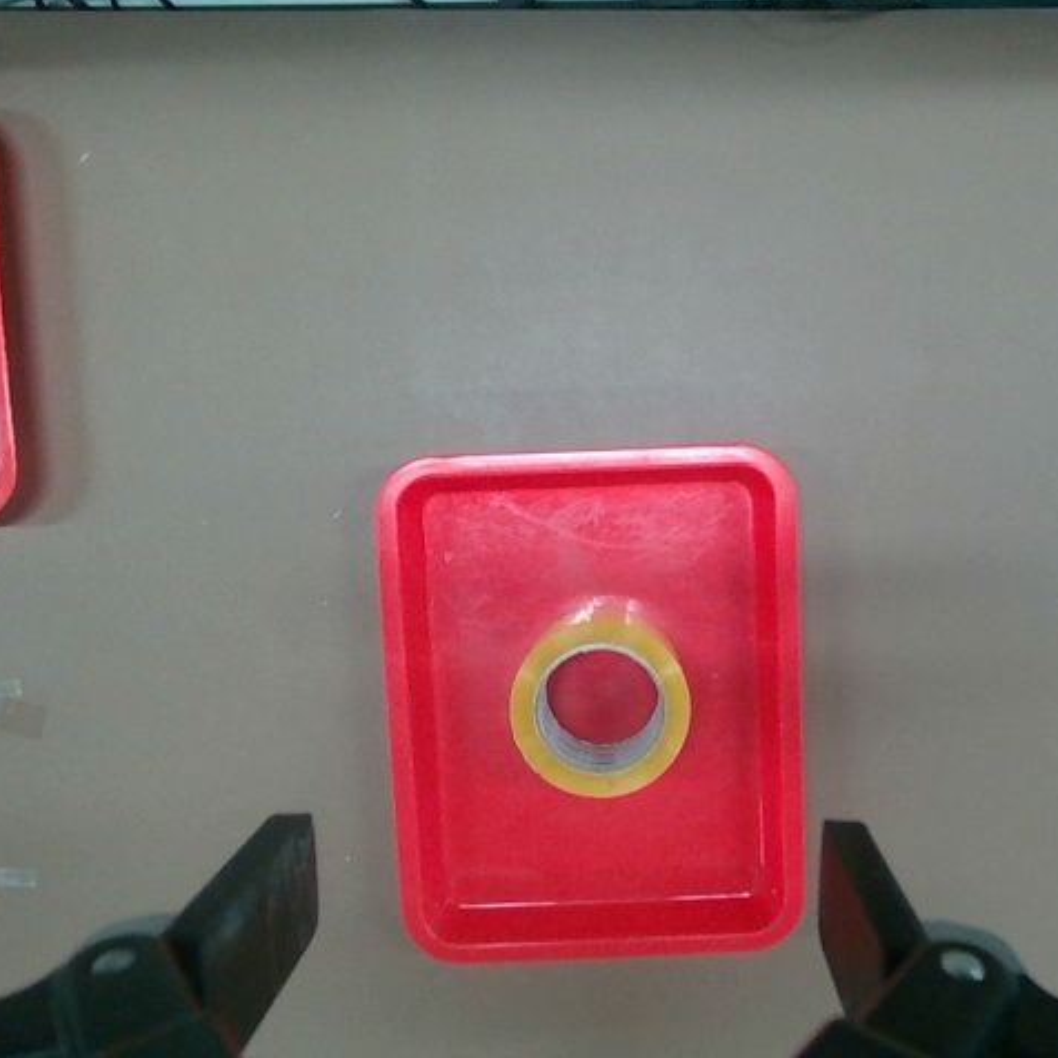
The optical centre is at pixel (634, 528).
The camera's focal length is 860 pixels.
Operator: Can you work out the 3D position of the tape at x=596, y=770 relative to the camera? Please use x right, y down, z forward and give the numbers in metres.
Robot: (-0.024, 0.152, 0.541)
